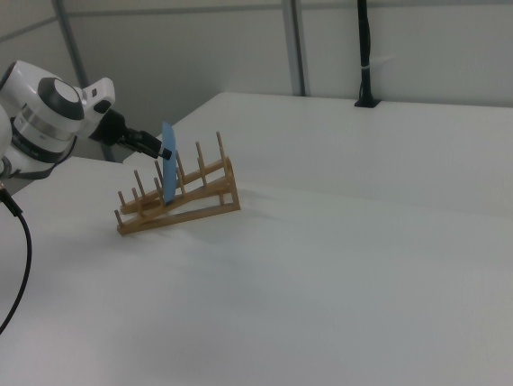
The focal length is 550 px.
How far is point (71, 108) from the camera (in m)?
0.970
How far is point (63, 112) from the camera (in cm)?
95.8
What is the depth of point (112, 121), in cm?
111.9
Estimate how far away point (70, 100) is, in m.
0.976
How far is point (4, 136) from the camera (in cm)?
77.3
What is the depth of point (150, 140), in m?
1.156
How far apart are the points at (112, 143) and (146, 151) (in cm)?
11.4
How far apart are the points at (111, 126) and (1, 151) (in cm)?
34.2
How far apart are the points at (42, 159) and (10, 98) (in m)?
0.129
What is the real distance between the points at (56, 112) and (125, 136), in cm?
20.3
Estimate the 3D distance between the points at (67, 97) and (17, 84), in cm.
9.3
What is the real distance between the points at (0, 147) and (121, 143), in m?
0.415
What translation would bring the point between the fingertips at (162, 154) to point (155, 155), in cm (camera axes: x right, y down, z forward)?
-2.0, 0.0, 1.5
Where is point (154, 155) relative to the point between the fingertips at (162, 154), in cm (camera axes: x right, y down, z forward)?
-2.2, 0.1, 1.3
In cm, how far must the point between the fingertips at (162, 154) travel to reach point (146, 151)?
3.7
